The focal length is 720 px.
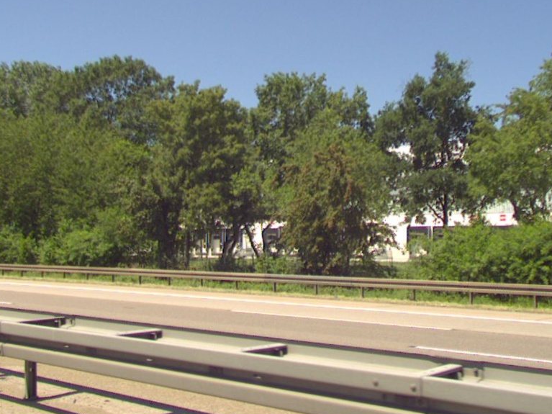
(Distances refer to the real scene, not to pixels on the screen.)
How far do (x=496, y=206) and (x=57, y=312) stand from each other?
110 feet

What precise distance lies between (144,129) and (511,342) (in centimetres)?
4709

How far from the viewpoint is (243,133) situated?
36378 mm

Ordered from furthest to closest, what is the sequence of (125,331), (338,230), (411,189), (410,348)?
(411,189) → (338,230) → (125,331) → (410,348)

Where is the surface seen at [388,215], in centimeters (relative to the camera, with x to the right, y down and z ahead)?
(538, 40, 3467)

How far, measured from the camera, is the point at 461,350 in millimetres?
11397

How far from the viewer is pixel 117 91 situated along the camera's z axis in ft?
212

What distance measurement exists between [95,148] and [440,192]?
2796cm

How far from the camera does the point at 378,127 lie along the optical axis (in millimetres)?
42747

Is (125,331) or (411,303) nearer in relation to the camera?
(125,331)

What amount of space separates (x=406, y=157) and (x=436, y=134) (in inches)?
87.4

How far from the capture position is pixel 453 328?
50.7 feet

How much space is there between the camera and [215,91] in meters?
34.9

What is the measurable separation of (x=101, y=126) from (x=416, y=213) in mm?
28498

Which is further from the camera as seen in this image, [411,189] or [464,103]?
[464,103]

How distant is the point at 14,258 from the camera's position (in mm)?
44241

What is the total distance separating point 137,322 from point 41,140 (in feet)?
111

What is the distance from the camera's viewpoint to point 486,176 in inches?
1608

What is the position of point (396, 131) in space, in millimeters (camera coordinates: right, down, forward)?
(6992, -4280, 42469)

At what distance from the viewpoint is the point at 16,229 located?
4684 centimetres

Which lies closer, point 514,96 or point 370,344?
point 370,344

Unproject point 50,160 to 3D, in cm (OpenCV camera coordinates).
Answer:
(-1464, -291, 4593)

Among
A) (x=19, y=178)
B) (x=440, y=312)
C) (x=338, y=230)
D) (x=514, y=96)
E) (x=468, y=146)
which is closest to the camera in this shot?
(x=440, y=312)
